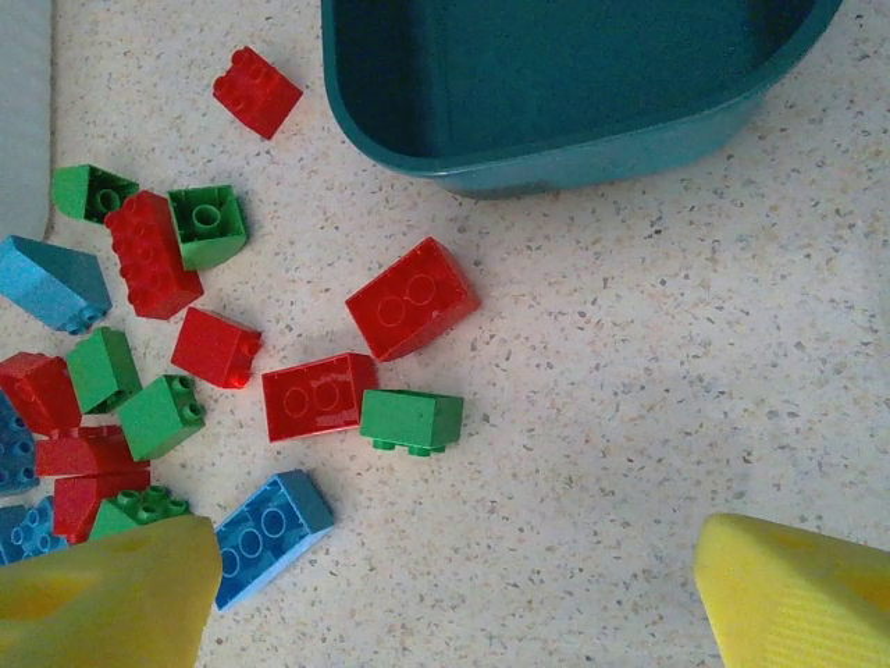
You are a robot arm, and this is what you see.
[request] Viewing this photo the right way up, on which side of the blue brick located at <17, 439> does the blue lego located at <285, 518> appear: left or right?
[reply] Right
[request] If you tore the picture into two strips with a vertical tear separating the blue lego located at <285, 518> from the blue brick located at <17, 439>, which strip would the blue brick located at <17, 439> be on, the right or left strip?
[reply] Left
